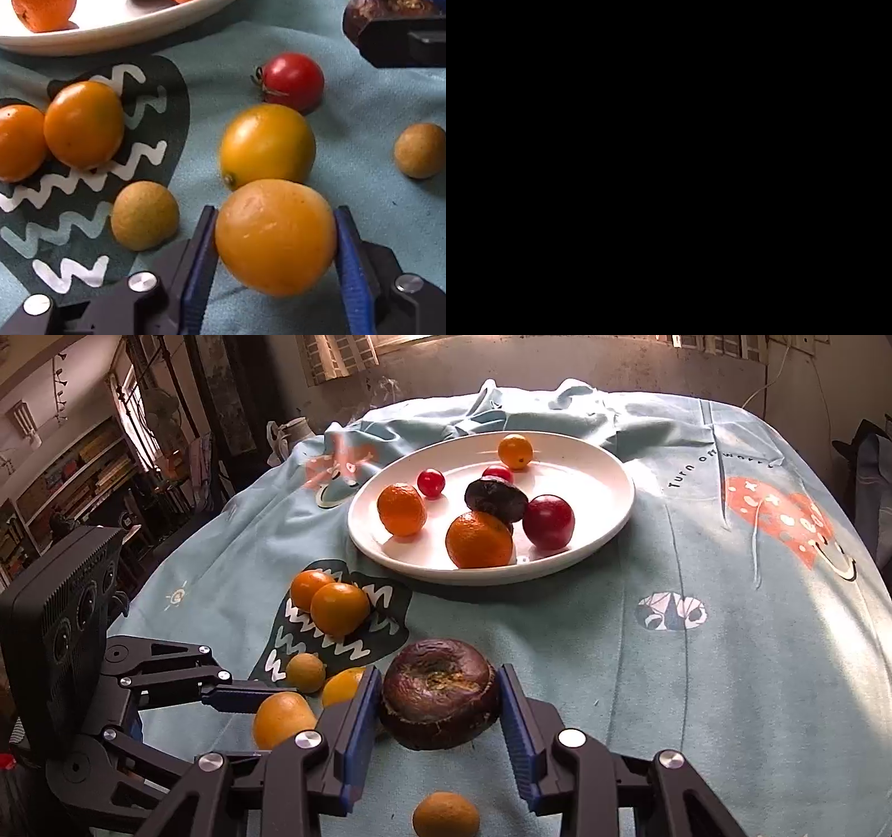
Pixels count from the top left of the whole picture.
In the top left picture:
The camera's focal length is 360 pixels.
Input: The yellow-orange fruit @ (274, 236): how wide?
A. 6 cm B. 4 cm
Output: B
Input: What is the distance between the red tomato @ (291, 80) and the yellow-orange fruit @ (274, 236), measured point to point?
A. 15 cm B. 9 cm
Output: B
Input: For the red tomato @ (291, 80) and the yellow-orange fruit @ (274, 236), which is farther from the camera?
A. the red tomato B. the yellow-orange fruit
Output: A
